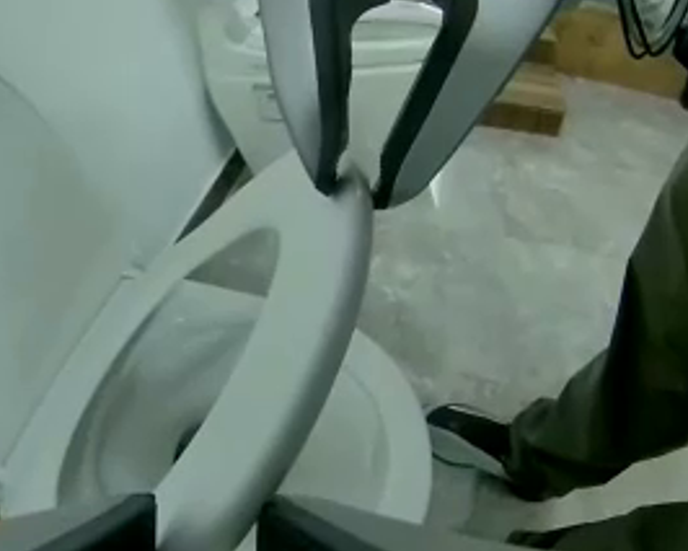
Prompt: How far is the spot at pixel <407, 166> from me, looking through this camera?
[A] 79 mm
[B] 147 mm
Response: B

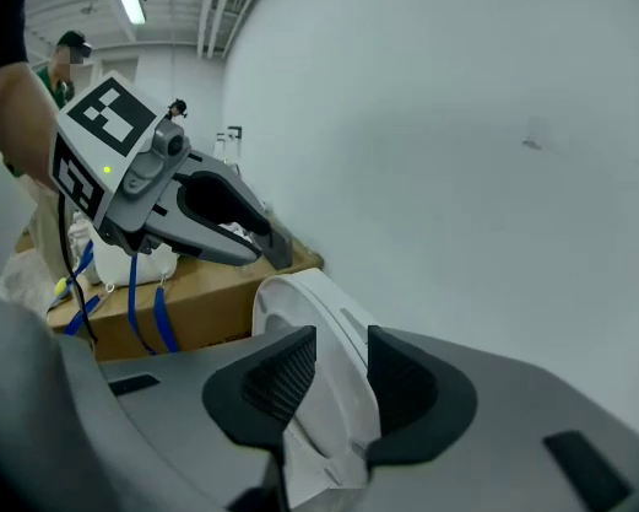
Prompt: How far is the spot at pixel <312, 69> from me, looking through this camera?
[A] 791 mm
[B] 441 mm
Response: B

